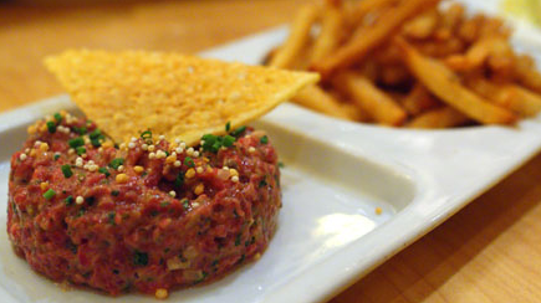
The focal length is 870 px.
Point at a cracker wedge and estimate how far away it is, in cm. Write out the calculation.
Position in the image: (169, 92)
Edge pixels: (60, 82), (314, 82)
Span in the image = 314 − 60 = 254 px
True span ≈ 9.4 cm
Depth = focal length × true span / span in the image = 870 × 9.4 / 254 = 32.2 cm
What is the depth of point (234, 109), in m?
0.312
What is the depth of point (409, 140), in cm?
33.5
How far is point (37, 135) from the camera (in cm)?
30.0
